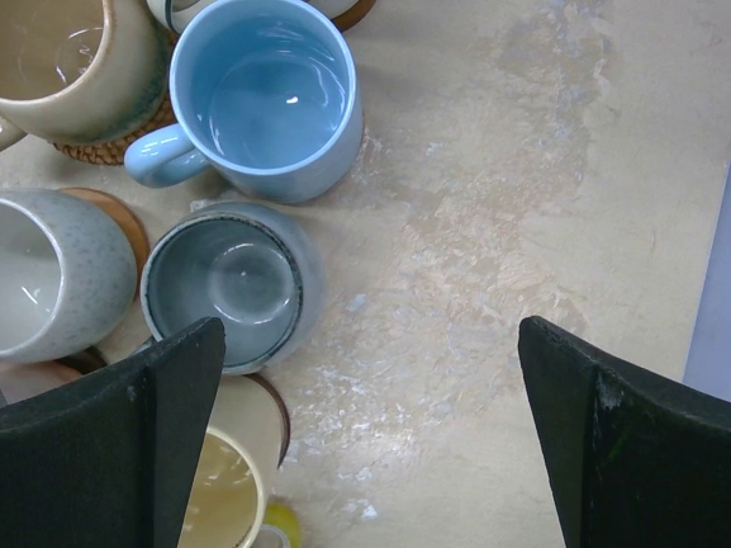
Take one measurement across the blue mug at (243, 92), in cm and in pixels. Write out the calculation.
Actual size ~ 9.3 cm
Edge pixels: (170, 84), (360, 107)
Apparent size = sqrt((360 - 170)**2 + (107 - 84)**2) = 191 px
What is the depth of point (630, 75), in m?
0.352
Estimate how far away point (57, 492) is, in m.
0.072
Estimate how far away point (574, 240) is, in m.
0.355
